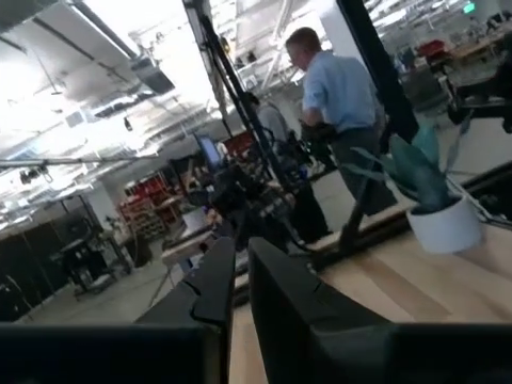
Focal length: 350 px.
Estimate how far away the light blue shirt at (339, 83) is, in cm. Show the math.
Real size ~ 42.7 cm
Edge pixels: (339, 57), (339, 131)
Size in pixels = 131 - 57 = 74 px
Distance from the camera = focal length * real size / size in pixels = 350 * 42.7 / 74 = 202.0 cm
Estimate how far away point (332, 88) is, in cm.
198.3
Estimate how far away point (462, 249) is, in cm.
57.6
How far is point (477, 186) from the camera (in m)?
0.740
